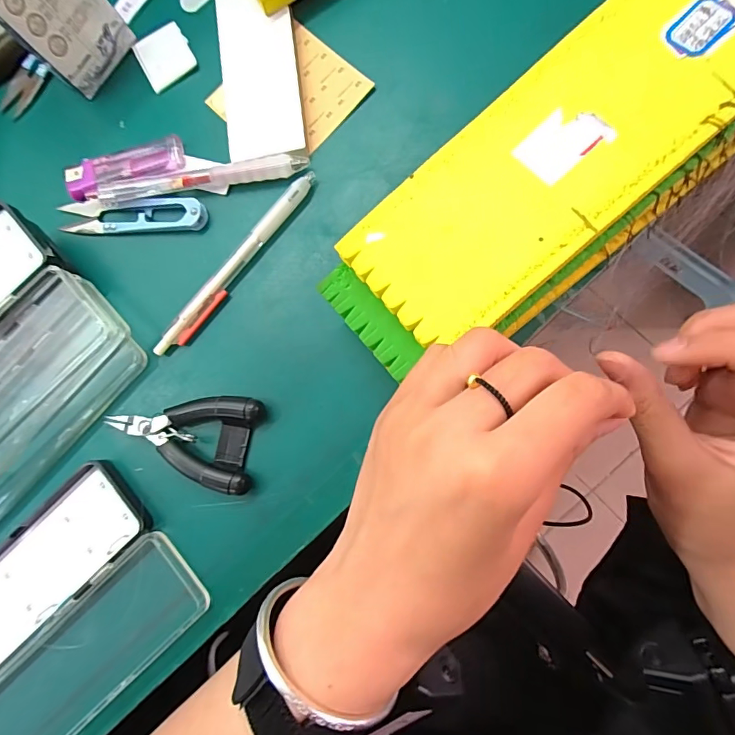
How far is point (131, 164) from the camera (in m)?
0.289
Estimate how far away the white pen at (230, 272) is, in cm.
27.5
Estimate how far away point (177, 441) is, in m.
0.258
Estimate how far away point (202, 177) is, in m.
0.277
